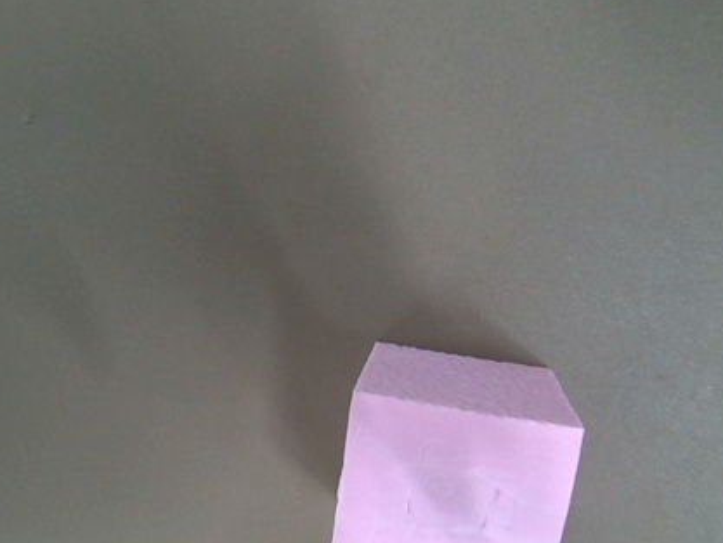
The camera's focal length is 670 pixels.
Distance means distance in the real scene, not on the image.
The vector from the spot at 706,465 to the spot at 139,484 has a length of 20.2 cm.
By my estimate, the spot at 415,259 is 22.6 cm from the camera.
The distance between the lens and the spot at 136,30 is 23.0 cm.
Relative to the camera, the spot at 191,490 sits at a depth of 24.3 cm.
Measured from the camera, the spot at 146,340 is 24.0 cm away.
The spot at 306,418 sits 23.5 cm from the camera.
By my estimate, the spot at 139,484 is 24.5 cm from the camera.
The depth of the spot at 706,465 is 22.1 cm.
